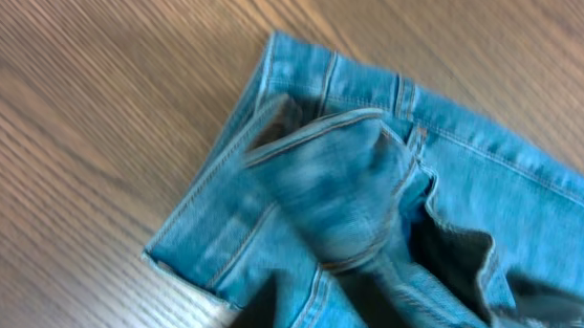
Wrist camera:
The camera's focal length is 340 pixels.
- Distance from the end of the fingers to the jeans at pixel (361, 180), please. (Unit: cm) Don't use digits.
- Eleven centimetres
